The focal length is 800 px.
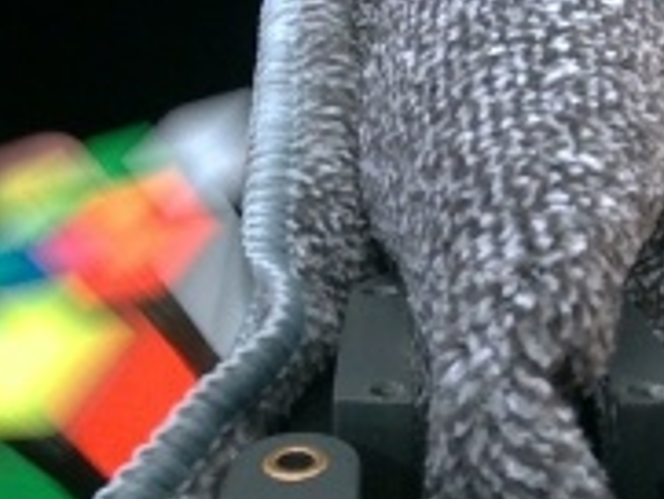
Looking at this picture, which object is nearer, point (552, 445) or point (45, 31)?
point (552, 445)

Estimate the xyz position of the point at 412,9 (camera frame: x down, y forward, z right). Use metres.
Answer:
(-0.029, 0.097, 0.010)

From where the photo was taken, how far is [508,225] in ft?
0.253

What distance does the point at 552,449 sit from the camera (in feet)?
0.221

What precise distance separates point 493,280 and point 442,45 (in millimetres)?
31

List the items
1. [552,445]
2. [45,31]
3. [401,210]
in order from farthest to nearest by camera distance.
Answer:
1. [45,31]
2. [401,210]
3. [552,445]

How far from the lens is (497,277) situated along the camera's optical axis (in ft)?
0.246

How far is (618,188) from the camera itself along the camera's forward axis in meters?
0.078

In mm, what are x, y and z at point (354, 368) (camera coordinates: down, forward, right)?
(12, 78, 2)

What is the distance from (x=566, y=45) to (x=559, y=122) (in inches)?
0.42

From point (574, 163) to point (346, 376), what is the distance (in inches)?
1.23

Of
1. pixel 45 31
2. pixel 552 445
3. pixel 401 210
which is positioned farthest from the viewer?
pixel 45 31

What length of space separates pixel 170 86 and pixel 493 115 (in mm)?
1023

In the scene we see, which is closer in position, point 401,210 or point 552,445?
point 552,445

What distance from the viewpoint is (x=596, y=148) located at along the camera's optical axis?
3.14 inches

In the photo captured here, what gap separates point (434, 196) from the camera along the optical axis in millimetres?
83

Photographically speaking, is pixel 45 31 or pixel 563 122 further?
pixel 45 31

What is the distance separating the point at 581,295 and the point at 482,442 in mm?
17

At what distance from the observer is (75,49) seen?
0.986 meters

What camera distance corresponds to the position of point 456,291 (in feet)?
0.251

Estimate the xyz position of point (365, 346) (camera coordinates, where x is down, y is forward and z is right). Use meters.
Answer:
(0.010, 0.082, 0.004)

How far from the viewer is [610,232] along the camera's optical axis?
76 millimetres
